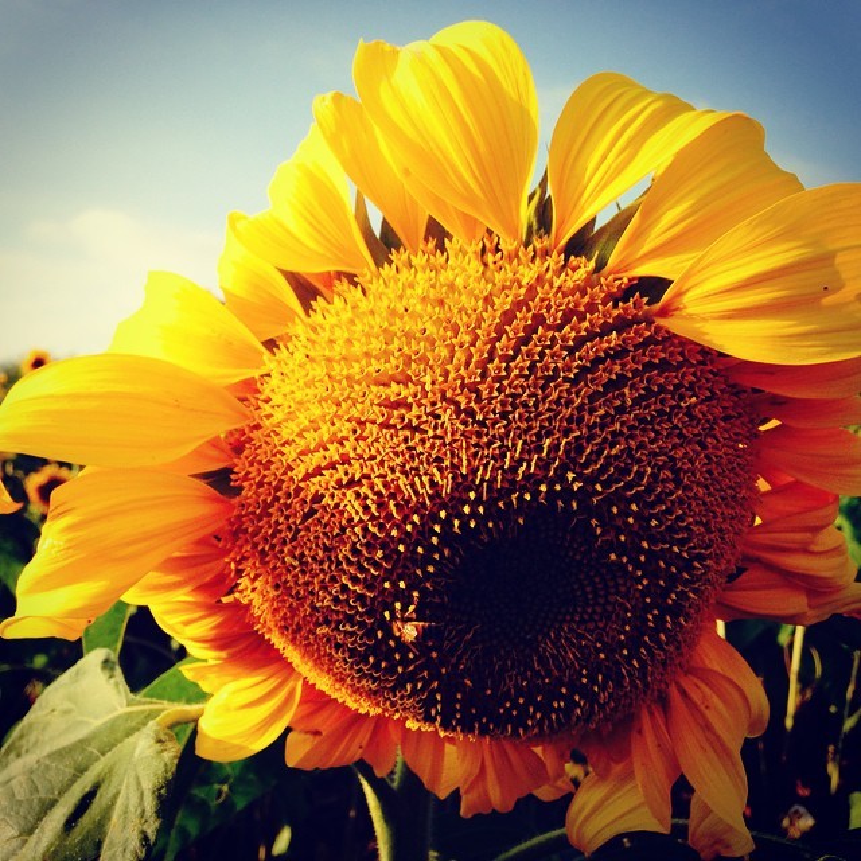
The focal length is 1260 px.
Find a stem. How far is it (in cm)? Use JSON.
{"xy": [794, 676], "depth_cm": 141.4}
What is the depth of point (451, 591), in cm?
96.4
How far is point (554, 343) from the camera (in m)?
0.931
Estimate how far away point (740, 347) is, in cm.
91.4
